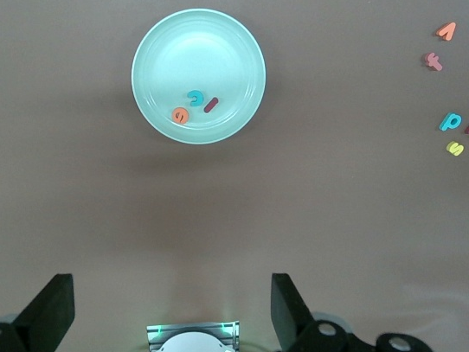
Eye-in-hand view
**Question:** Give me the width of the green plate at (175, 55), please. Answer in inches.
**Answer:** 8 inches

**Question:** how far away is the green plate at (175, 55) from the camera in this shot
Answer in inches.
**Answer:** 20 inches

